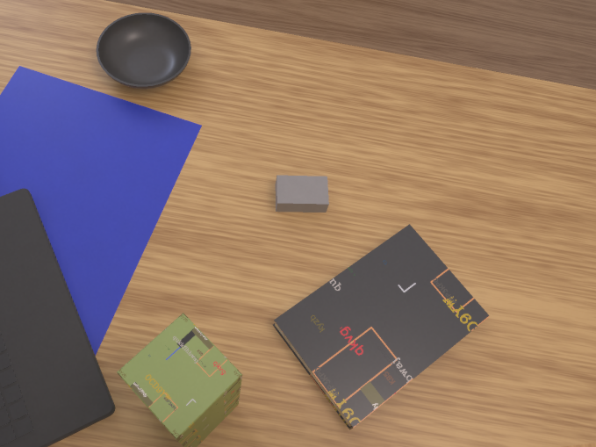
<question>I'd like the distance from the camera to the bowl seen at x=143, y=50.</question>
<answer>Roughly 84.7 cm.</answer>
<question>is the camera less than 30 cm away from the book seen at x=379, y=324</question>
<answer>no</answer>
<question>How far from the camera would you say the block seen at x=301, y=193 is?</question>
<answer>The block seen at x=301, y=193 sits about 75.6 cm away.</answer>
